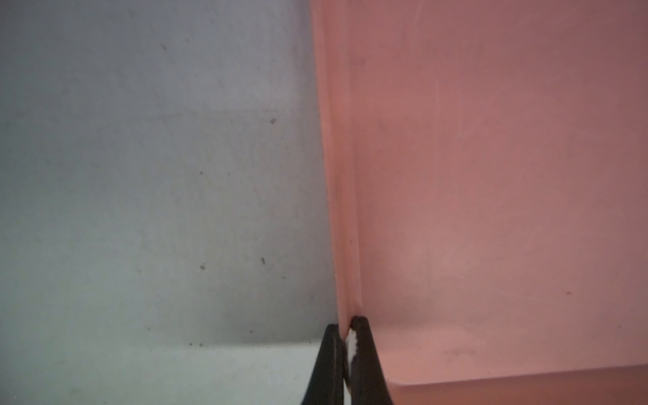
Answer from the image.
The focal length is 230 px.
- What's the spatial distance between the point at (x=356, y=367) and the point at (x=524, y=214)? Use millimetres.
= 77
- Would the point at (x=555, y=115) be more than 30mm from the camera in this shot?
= Yes.
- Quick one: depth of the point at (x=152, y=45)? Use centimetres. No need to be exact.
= 7
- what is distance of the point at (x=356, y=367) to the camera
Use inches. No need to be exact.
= 3
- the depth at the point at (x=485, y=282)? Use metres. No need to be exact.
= 0.09
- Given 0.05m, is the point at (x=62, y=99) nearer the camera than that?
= No.
